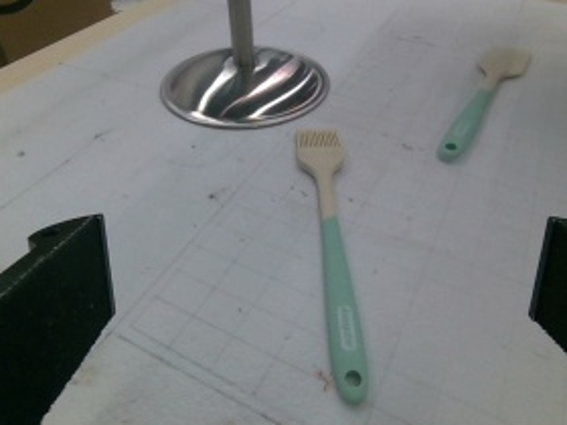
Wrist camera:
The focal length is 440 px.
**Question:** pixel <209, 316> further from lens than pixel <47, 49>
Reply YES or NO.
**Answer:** NO

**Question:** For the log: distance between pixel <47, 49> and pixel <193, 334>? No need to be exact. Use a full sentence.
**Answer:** Pixel <47, 49> and pixel <193, 334> sit about 39cm from each other.

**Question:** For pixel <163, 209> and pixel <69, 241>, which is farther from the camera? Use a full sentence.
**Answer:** When pixel <163, 209> and pixel <69, 241> are compared by camera distance, the farther is pixel <163, 209>.

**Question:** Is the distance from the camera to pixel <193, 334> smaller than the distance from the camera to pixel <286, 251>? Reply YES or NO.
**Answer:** YES

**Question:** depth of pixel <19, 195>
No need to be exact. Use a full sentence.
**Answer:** The distance from the camera to pixel <19, 195> is 29cm.

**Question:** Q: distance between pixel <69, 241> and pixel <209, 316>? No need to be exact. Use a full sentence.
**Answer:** The segment joining pixel <69, 241> and pixel <209, 316> has a length of 15cm.

